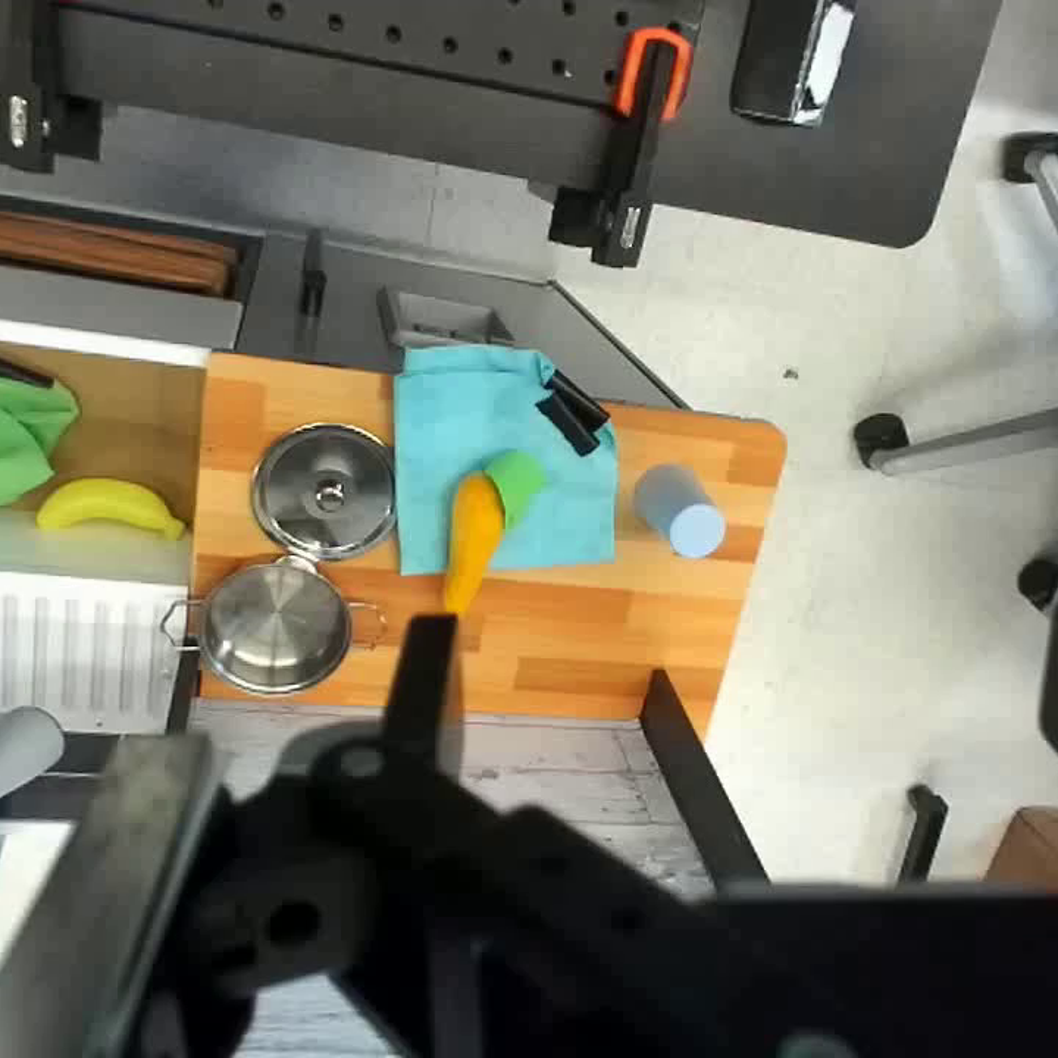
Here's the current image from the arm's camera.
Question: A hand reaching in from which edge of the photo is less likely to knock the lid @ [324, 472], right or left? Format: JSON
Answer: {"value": "right"}

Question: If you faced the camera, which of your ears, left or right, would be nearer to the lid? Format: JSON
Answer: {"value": "right"}

